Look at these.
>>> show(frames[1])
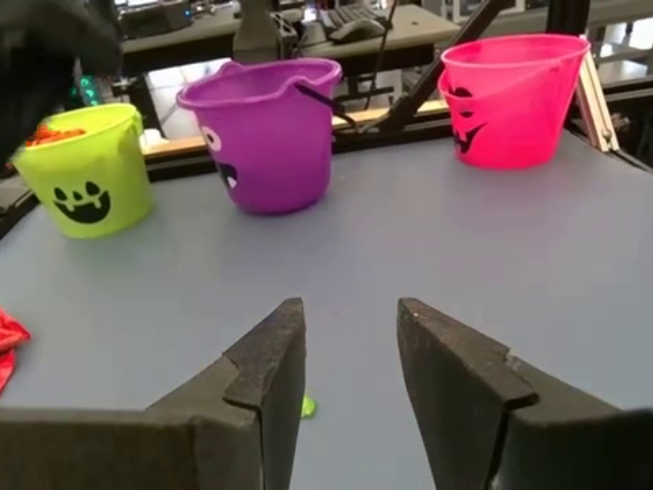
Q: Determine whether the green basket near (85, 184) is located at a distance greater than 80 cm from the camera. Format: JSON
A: {"value": false}
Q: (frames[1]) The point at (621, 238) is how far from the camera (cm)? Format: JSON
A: {"value_cm": 36.2}
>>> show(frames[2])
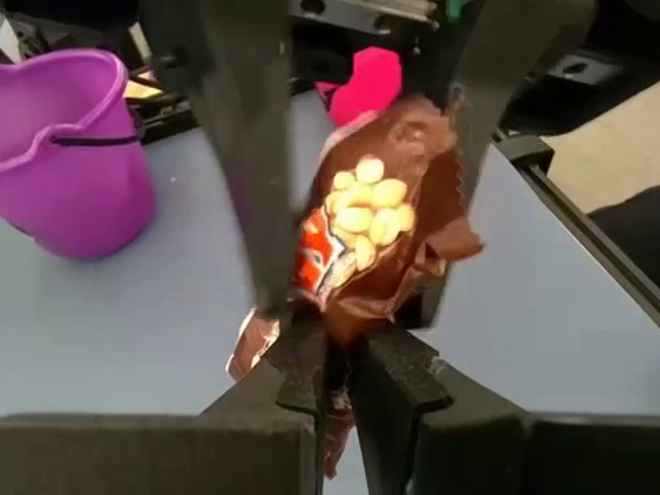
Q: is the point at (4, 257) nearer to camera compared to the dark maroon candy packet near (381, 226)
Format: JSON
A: {"value": false}
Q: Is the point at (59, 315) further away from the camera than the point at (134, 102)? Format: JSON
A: {"value": false}
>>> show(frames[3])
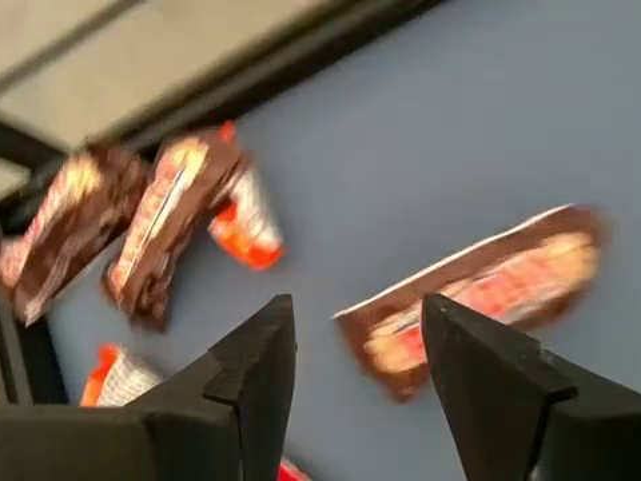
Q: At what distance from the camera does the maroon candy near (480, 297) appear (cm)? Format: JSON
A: {"value_cm": 14.2}
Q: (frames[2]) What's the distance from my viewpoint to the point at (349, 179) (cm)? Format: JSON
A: {"value_cm": 9.4}
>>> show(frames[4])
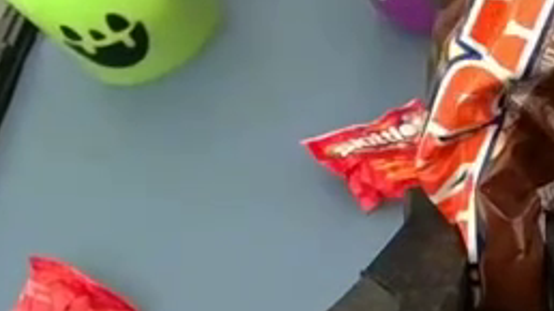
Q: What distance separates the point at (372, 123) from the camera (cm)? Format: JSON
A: {"value_cm": 40.6}
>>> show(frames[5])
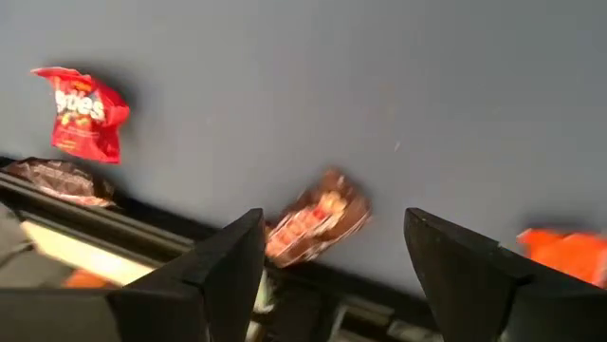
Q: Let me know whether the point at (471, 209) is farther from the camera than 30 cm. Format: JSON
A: {"value": false}
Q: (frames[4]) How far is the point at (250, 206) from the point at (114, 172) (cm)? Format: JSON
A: {"value_cm": 11.1}
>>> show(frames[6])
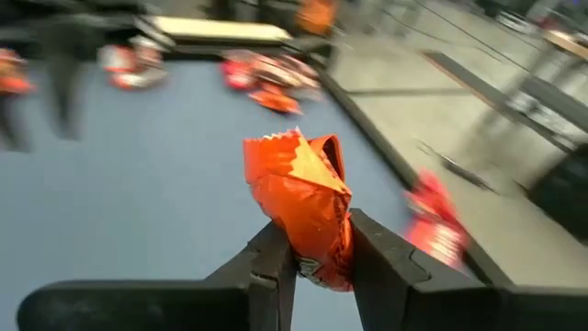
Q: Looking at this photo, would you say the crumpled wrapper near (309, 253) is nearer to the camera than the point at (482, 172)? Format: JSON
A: {"value": true}
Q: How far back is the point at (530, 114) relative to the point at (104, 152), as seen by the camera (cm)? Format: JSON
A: {"value_cm": 200.0}
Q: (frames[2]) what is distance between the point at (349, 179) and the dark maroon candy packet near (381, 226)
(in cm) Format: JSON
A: {"value_cm": 1.2}
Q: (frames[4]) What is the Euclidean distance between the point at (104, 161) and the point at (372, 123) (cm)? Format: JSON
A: {"value_cm": 19.0}
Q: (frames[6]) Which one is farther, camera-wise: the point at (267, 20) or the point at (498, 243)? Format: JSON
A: {"value": "point at (267, 20)"}
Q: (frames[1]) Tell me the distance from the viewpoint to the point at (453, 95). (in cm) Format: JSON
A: {"value_cm": 48.5}
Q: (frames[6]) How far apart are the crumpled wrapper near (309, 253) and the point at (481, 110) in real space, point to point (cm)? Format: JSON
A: {"value_cm": 332.3}
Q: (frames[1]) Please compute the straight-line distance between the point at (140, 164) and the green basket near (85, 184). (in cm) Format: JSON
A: {"value_cm": 7.0}
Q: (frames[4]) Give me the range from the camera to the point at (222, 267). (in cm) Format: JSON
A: {"value_cm": 40.0}
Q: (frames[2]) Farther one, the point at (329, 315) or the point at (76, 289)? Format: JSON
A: {"value": "point at (76, 289)"}
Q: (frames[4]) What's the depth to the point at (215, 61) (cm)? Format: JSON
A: {"value_cm": 51.7}
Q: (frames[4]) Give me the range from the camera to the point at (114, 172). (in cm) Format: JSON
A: {"value_cm": 48.5}
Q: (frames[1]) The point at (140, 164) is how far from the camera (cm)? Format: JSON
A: {"value_cm": 50.4}
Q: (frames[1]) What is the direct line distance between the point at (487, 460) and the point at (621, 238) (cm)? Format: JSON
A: {"value_cm": 36.9}
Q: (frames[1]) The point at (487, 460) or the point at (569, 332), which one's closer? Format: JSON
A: {"value": "point at (487, 460)"}
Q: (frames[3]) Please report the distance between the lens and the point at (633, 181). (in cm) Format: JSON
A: {"value_cm": 16.0}
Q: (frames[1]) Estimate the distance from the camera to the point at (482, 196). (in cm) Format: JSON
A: {"value_cm": 45.3}
